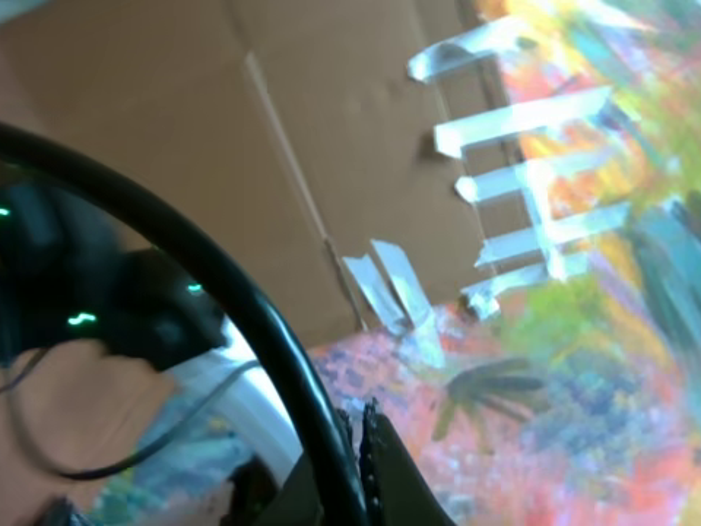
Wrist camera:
The camera is separated from pixel 244,447 by 386 mm.
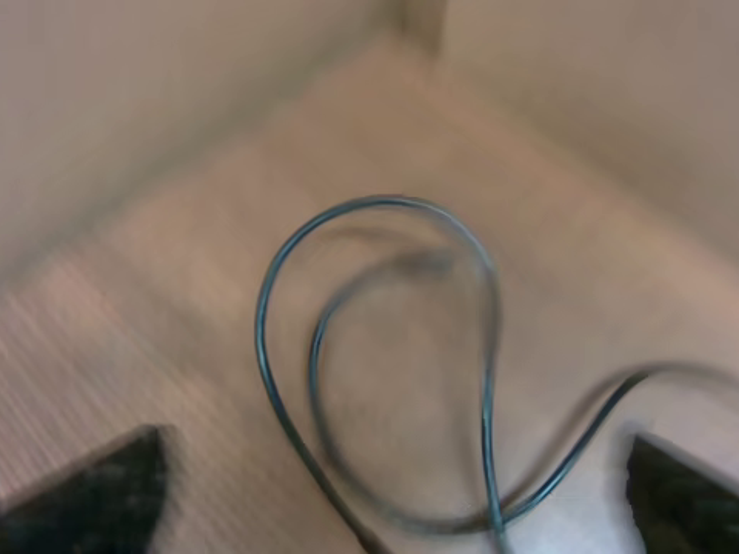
The camera is separated from pixel 94,213 by 328 mm.
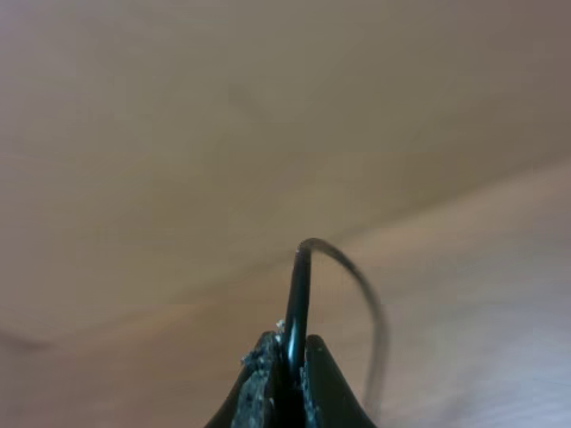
The camera is separated from pixel 101,25 by 363 mm.
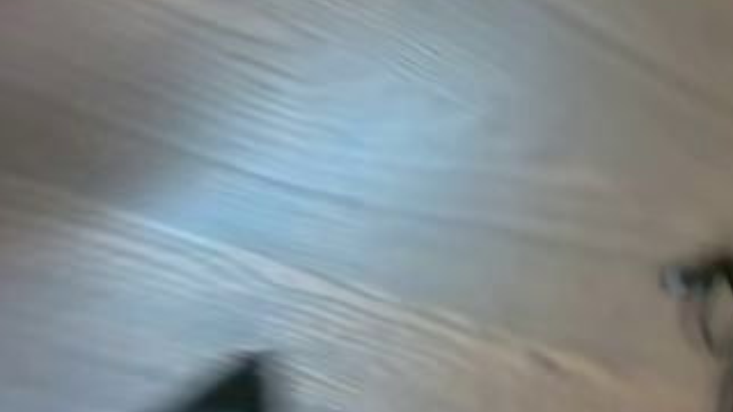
The camera is separated from pixel 447,3 by 449 mm.
